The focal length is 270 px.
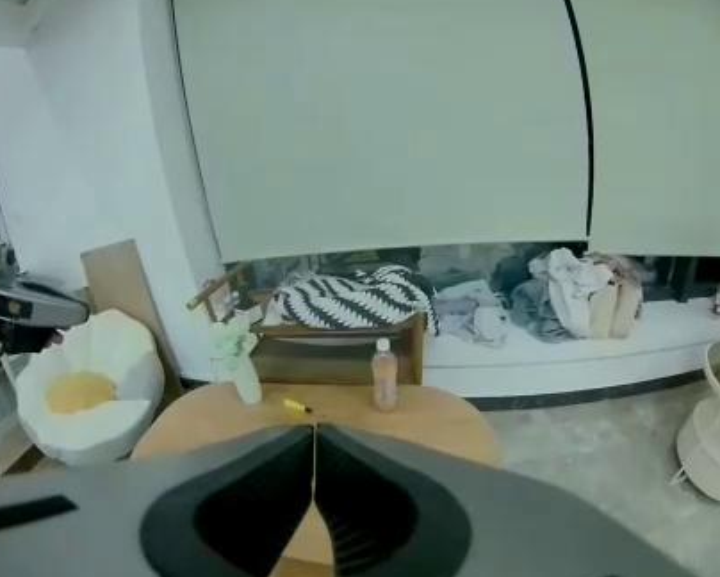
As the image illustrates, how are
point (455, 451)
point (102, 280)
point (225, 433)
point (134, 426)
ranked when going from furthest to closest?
point (102, 280) → point (134, 426) → point (225, 433) → point (455, 451)

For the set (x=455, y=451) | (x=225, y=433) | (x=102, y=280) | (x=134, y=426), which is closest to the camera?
(x=455, y=451)

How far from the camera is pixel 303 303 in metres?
0.750

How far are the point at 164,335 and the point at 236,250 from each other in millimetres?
682

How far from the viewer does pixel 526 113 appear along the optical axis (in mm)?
872

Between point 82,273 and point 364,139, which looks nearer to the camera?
point 364,139

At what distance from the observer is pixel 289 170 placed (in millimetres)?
1068

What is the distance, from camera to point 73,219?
109.3 cm

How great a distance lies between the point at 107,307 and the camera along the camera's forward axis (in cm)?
128.0

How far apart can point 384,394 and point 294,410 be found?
0.898ft

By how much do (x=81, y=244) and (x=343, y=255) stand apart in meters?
1.661

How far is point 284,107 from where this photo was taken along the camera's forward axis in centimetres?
96.7

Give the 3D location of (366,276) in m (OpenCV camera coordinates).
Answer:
(0.021, -0.038, 0.879)

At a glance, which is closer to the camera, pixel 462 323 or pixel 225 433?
pixel 225 433

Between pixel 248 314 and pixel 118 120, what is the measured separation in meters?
1.166

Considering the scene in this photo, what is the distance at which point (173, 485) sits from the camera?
4.5cm

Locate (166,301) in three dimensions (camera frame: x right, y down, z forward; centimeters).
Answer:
(-101.0, 6.6, 119.7)

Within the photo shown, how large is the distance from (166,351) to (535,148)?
81.41 inches

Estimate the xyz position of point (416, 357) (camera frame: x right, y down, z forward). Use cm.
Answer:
(17.0, 20.3, 79.3)

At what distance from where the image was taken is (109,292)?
1233mm

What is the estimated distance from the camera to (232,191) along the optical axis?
1.134 metres

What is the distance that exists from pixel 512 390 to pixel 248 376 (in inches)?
43.85

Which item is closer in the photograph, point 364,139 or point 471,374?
point 364,139
